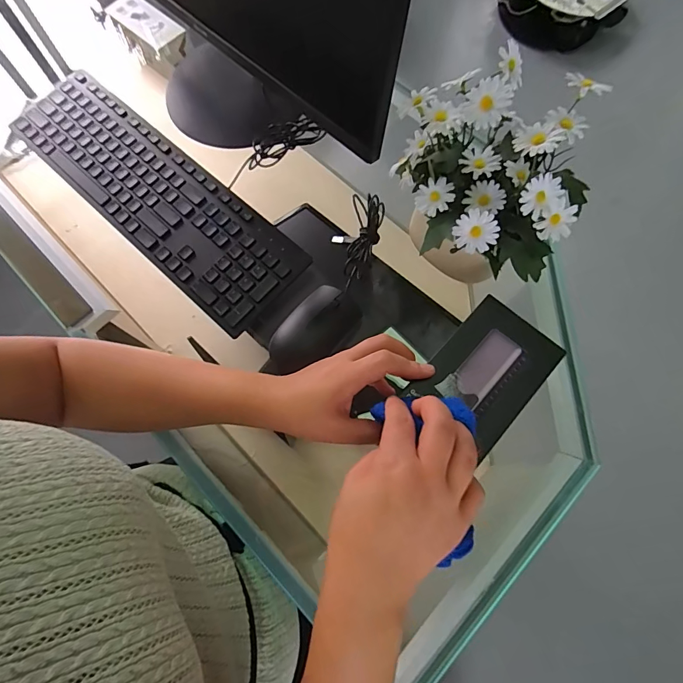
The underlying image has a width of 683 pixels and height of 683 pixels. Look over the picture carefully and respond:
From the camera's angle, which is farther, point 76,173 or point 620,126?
point 620,126

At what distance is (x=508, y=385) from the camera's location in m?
0.34

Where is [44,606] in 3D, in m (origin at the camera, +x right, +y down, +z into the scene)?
(-0.130, 0.116, 0.176)

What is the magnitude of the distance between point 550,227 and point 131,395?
0.40 metres

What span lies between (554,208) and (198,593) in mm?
411

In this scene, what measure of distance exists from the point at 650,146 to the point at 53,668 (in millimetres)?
2428

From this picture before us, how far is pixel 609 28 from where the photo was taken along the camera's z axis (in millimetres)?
1752

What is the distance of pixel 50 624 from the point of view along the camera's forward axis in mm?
173

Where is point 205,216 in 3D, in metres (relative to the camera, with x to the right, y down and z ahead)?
(-0.160, -0.147, 0.472)

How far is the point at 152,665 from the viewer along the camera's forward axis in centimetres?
19.0

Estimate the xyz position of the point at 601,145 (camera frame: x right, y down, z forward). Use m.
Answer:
(1.221, -0.919, 1.882)

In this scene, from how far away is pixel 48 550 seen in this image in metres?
0.19

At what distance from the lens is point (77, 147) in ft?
1.65

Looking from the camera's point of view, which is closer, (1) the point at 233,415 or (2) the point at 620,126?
(1) the point at 233,415

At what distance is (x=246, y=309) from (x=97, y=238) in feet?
1.93

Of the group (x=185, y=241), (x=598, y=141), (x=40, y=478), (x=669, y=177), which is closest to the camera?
(x=40, y=478)

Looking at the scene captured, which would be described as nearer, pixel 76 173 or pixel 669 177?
pixel 76 173

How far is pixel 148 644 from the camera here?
0.19 meters

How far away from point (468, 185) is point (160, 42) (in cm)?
85.3

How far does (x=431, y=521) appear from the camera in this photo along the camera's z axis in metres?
0.25

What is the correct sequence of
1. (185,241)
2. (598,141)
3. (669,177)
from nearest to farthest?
(185,241), (669,177), (598,141)

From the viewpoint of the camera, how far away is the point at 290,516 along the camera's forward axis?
0.66 metres

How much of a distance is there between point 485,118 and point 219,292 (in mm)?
305
